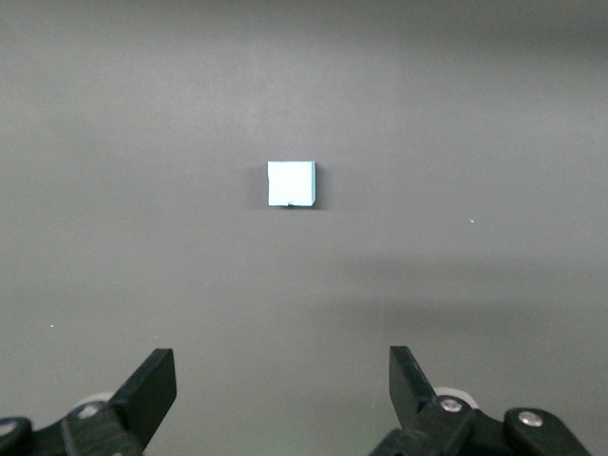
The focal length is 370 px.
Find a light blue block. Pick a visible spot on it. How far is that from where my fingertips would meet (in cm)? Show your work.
Where the fingertips would meet: pixel (283, 371), depth ≈ 16.4 cm
Light blue block: pixel (290, 178), depth ≈ 51.6 cm
Forward = object depth − fingertip depth = 51.6 − 16.4 = 35.2 cm
Right of the fingertips ≈ -1.3 cm
Down from the fingertips ≈ -13.8 cm
Straight-line distance = √(forward² + right² + down²) = √(35.2² + (-1.3)² + (-13.8)²) = 37.8 cm
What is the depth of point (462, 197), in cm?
54.2
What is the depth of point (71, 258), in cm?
61.0
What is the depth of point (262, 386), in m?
0.624
